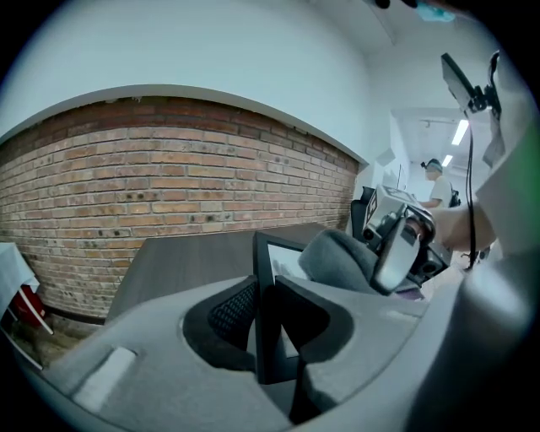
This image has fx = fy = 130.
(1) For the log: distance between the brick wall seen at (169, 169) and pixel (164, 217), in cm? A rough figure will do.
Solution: 24
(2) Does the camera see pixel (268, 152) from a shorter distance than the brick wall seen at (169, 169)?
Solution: No
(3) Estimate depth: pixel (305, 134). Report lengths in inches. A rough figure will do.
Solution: 32
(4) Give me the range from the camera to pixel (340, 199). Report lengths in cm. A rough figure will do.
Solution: 124
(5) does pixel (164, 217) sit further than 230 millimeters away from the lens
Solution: Yes
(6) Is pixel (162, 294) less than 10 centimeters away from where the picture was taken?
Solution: No
